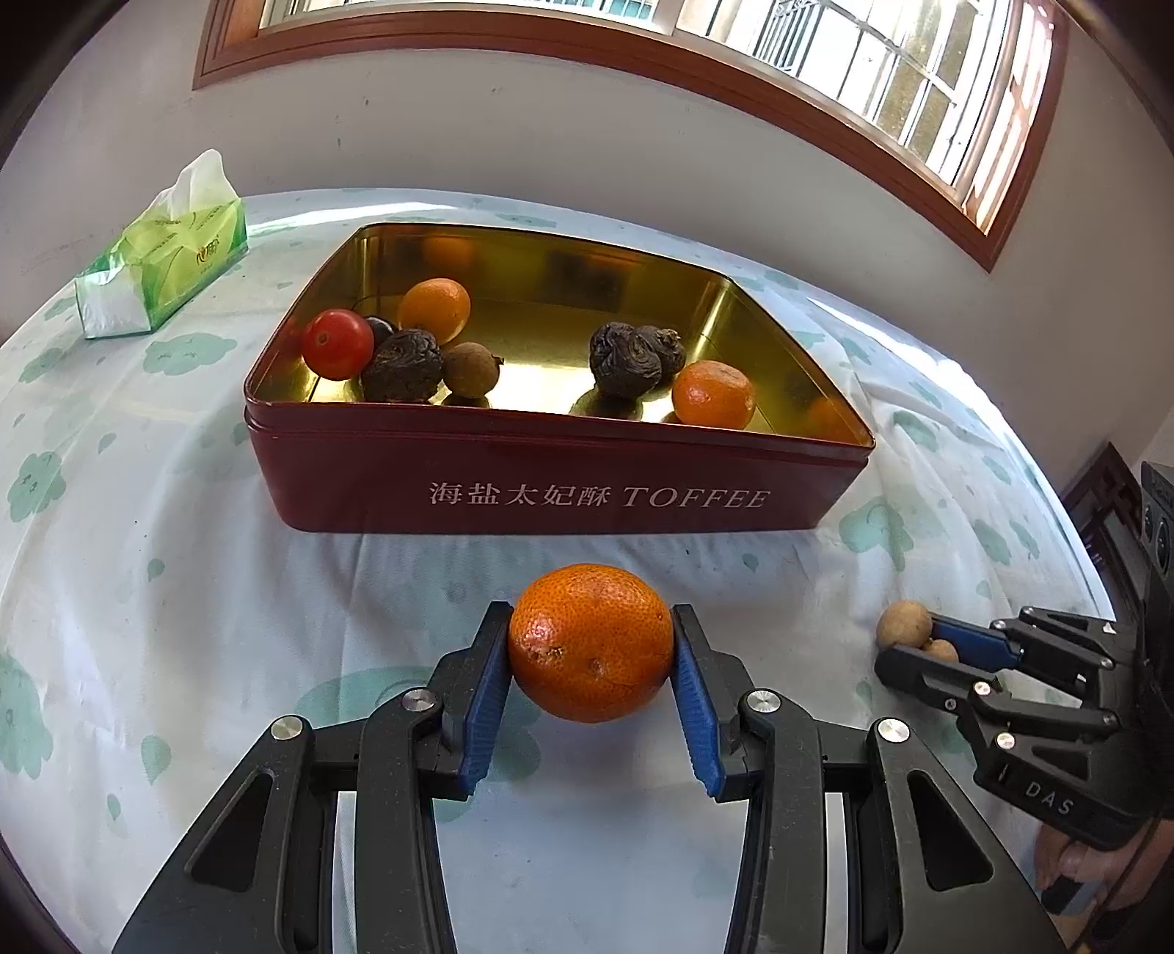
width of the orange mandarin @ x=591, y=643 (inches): 1.6
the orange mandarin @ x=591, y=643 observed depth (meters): 0.097
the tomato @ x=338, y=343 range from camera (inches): 5.7
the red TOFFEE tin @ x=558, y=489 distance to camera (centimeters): 13.7
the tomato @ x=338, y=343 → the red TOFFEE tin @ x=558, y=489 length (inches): 4.1
